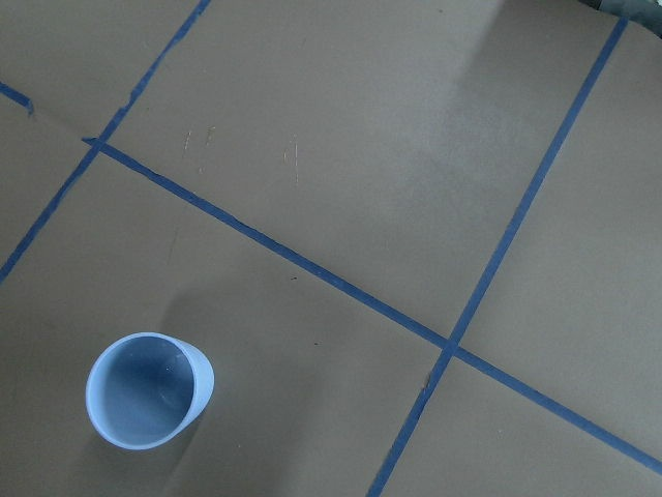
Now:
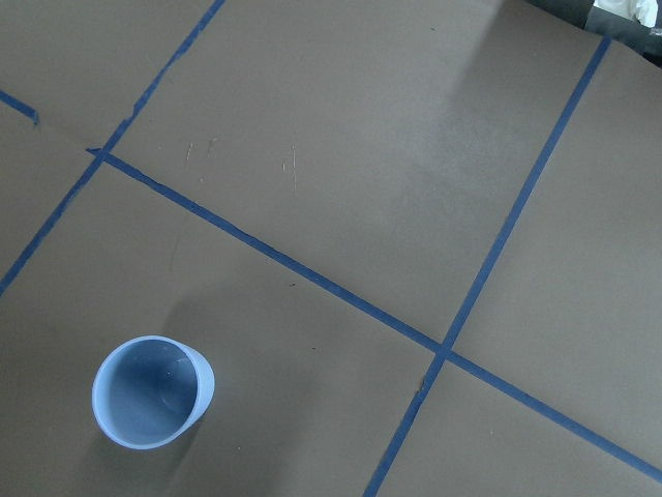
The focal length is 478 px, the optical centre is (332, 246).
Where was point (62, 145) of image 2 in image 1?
[57, 135]
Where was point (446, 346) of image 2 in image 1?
[453, 341]
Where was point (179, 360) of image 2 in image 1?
[178, 356]
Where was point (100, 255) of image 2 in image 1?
[97, 248]
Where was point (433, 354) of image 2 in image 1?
[440, 350]
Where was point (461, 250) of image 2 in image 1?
[469, 241]
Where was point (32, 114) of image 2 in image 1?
[27, 103]
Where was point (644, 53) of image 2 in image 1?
[661, 35]
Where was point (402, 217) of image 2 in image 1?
[408, 208]
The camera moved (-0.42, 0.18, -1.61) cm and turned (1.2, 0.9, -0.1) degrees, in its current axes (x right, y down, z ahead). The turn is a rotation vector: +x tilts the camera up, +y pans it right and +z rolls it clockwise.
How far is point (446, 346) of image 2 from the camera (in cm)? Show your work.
In image 1: (453, 341)
Lens distortion: small
Without the rotation = (453, 341) rotated by (-1.2, -0.9, 0.1) degrees = (445, 351)
Parallax in y = 351 - 346 = 5 px, too small to triangulate
Estimated depth ≈ 45.8 cm
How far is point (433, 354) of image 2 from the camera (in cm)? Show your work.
In image 1: (440, 350)
Lens distortion: small
Without the rotation = (440, 350) rotated by (-1.2, -0.9, 0.1) degrees = (432, 360)
Parallax in y = 360 - 354 = 6 px, too small to triangulate
Estimated depth ≈ 45.6 cm
